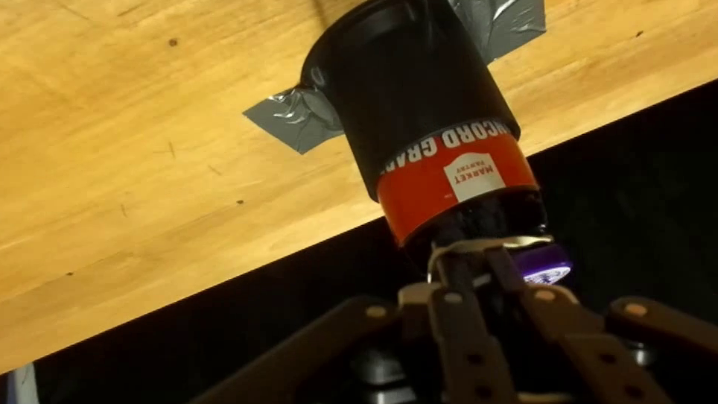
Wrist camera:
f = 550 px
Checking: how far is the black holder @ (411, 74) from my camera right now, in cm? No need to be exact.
25
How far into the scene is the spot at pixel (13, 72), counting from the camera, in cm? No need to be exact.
22
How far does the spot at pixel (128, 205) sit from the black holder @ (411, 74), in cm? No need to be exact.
20
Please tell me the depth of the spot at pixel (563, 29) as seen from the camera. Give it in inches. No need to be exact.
13
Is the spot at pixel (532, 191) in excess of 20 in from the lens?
no
